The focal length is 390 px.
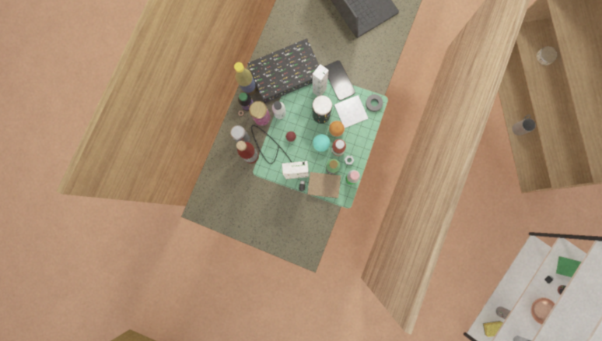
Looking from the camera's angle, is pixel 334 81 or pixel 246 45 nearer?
pixel 334 81

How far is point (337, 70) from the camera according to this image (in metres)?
1.568

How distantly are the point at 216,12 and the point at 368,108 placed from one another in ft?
2.365

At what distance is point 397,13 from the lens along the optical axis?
1589mm

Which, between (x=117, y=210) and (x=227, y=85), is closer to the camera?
(x=227, y=85)

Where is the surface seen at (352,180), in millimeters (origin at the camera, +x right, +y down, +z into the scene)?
(187, 35, 1408)

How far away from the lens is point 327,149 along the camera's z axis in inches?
60.54

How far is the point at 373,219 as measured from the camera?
2.127 meters

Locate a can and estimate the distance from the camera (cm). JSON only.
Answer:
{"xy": [239, 134], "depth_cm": 142.0}

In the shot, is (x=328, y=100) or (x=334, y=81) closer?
(x=328, y=100)

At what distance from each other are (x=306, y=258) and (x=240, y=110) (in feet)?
2.073

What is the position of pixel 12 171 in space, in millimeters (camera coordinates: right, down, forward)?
(-1630, 7, 2219)

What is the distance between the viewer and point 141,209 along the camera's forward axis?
85.47 inches

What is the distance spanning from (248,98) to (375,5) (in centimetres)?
65.7

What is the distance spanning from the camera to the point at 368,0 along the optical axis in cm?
159.8

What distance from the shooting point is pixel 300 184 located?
1501 mm

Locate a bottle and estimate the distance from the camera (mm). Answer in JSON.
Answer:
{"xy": [245, 79], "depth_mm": 1421}

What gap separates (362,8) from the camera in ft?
5.232

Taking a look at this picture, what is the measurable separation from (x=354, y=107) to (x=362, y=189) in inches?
27.88
